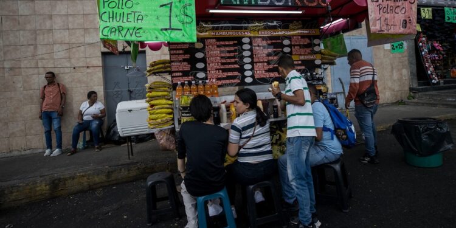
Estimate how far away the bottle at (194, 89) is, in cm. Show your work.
Edges: (193, 81), (194, 95)
Actual span ≈ 21.4 cm
Apparent span = sqrt((194 - 193)^2 + (95 - 81)^2) = 14 px
Focal length ≈ 260 px
Distance from the camera = focal length * actual span / apparent span = 260 * 21.4 / 14 = 397.4 cm
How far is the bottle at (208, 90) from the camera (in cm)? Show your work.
Edges: (208, 81), (208, 96)
Actual span ≈ 23.9 cm
Apparent span = 96 - 81 = 15 px
Distance from the camera = focal length * actual span / apparent span = 260 * 23.9 / 15 = 414.3 cm
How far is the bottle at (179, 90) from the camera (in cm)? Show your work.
Edges: (179, 82), (179, 98)
Actual span ≈ 23.9 cm
Apparent span = 98 - 82 = 16 px
Distance from the camera = focal length * actual span / apparent span = 260 * 23.9 / 16 = 388.4 cm
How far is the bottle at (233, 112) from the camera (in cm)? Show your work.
Edges: (231, 102), (232, 121)
Actual span ≈ 25.9 cm
Apparent span = sqrt((232 - 231)^2 + (121 - 102)^2) = 19 px
Distance from the camera = focal length * actual span / apparent span = 260 * 25.9 / 19 = 354.4 cm
